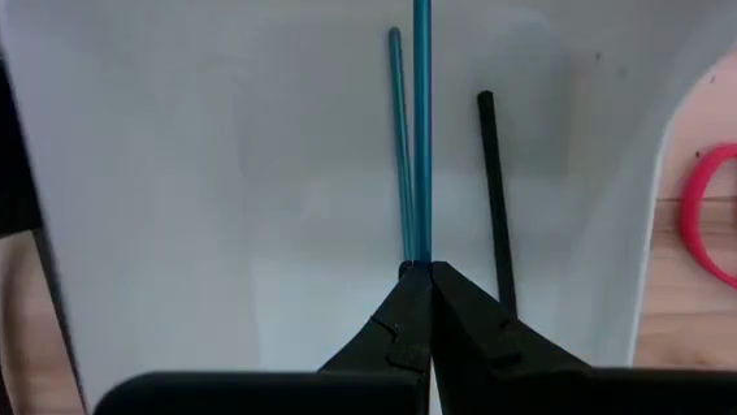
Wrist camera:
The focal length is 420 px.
Input: Need depth of the black stick at (x=495, y=203) from the camera.
1. 64.1 centimeters
2. 31.6 centimeters
3. 15.5 centimeters
Output: 3
Input: Distance of point (x=360, y=271) from the lens?
1. 3.6 centimeters
2. 7.9 centimeters
3. 38.3 centimeters
4. 17.4 centimeters
Output: 4
Input: How far does the camera sit from point (x=447, y=402)?
1. 4.0 centimeters
2. 8.2 centimeters
Output: 2
Input: Point (x=252, y=143) and point (x=14, y=87): which of them is farther from the lens?
1. point (x=252, y=143)
2. point (x=14, y=87)
Output: 1
Input: Estimate the distance that separates the black stick at (x=495, y=203) and point (x=447, y=402).
1. 14.7 centimeters
2. 8.9 centimeters
3. 5.4 centimeters
Output: 2
Input: Not the pixel distance, the real one: how far is point (x=360, y=271) from point (x=452, y=129)?
1. 11.1 centimeters
2. 6.8 centimeters
3. 18.2 centimeters
Output: 2
Input: I want to know how far point (x=452, y=129) is from the camera.
1. 15.3 centimeters
2. 9.4 centimeters
Output: 1
